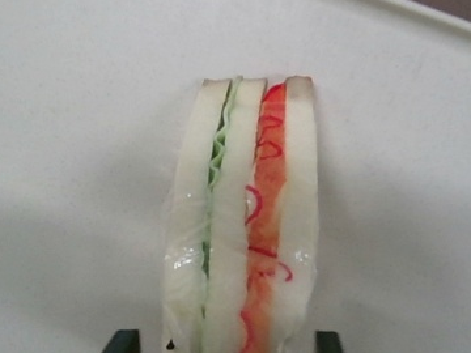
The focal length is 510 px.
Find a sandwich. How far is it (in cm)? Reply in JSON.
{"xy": [240, 263], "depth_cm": 14.7}
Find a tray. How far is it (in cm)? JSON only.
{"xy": [4, 131], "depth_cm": 22.1}
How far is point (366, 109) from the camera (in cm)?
21.6
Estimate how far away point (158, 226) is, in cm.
22.9
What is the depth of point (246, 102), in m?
0.188
